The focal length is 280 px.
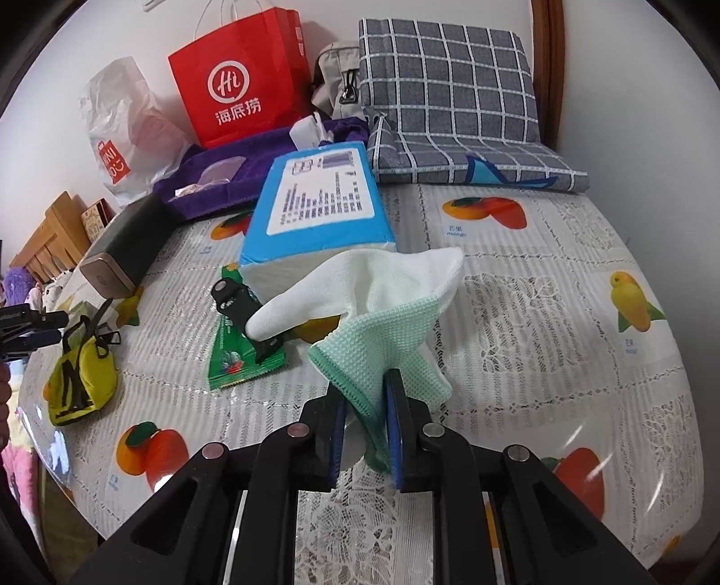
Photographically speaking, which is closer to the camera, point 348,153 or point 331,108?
point 348,153

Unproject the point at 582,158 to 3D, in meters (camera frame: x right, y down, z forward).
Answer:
(0.428, -0.268, 0.364)

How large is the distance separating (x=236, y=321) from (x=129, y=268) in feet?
0.61

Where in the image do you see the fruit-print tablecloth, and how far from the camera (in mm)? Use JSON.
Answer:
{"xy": [540, 324], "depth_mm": 154}

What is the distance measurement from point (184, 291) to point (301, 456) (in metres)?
0.22

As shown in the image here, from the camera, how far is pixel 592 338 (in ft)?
0.46

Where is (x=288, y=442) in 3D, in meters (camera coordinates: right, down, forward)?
(-0.020, 0.040, 0.066)

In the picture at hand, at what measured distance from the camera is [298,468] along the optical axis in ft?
0.20

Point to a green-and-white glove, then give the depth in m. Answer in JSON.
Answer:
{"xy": [387, 315], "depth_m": 0.100}

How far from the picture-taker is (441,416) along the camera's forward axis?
12.9 centimetres

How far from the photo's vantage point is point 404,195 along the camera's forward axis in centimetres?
26.4

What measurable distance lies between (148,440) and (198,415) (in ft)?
0.17

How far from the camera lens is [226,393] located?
152 millimetres

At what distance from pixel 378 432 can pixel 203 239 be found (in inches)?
11.06

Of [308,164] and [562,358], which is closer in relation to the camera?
[562,358]

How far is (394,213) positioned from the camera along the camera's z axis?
0.808 feet

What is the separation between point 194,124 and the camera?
0.40 metres

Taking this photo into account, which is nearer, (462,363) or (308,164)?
(462,363)

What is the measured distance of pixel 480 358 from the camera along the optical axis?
14.7cm
